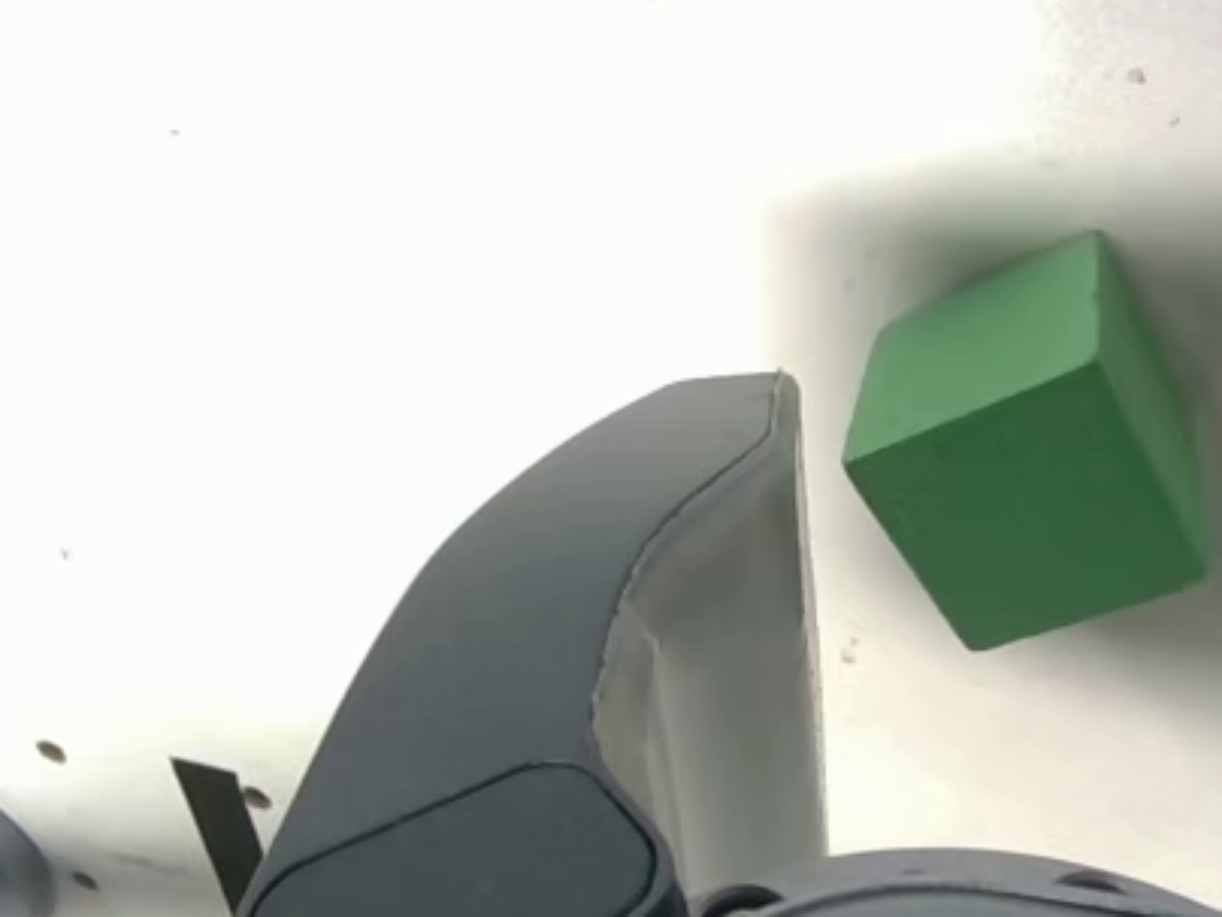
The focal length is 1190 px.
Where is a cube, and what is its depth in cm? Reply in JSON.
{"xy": [1017, 446], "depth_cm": 16.1}
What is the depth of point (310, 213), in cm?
21.0
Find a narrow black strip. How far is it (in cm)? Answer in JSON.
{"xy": [210, 788], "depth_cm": 32.8}
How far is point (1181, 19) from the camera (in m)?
0.162
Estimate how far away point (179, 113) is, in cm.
20.4
